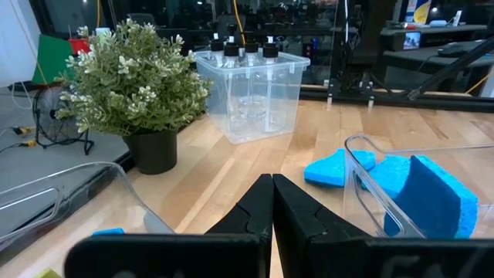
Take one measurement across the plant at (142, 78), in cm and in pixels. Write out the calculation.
Physical size ≈ 15.4 cm
Edge pixels: (107, 133), (168, 39)
Size in pixels = √((168 − 107)² + (133 − 39)²) = 112 px
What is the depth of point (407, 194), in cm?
23.0
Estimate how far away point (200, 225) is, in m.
0.30
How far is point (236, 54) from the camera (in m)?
0.50
